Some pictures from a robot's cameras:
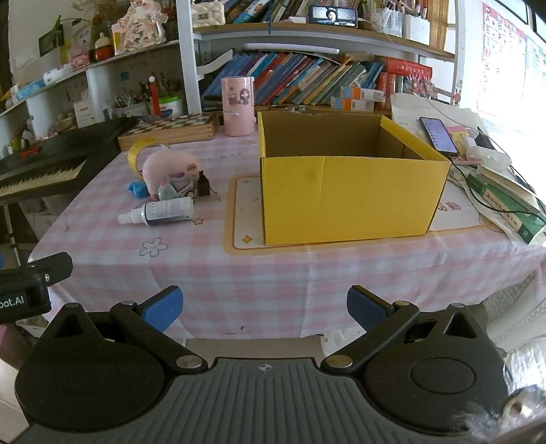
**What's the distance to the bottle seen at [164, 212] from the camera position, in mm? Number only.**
345

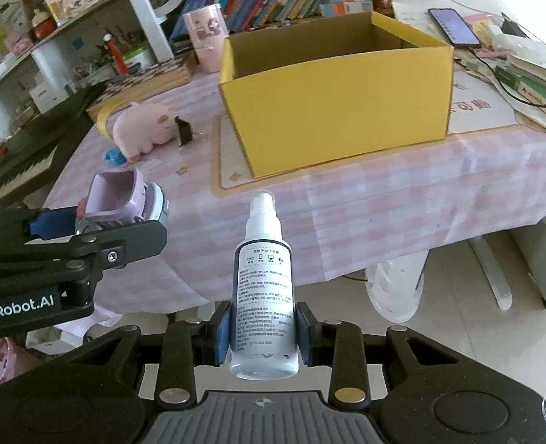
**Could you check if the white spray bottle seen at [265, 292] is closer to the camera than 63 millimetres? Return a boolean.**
false

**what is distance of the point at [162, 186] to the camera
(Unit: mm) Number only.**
368

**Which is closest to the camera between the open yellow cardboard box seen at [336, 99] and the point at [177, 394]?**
point at [177, 394]

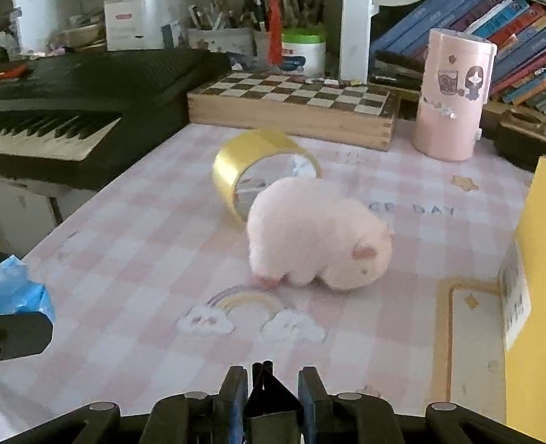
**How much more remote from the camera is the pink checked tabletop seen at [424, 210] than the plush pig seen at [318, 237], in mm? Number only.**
127

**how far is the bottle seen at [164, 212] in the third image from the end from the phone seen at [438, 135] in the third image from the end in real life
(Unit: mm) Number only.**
680

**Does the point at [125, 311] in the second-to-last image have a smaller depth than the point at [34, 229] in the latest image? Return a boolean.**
true

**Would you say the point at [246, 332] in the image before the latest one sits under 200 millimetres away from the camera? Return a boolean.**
true

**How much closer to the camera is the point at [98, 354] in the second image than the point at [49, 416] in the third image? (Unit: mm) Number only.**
160

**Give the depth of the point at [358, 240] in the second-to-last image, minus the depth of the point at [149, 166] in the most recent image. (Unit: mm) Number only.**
-129

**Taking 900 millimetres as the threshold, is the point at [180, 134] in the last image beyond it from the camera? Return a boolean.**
false

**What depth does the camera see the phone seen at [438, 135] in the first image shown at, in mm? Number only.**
535

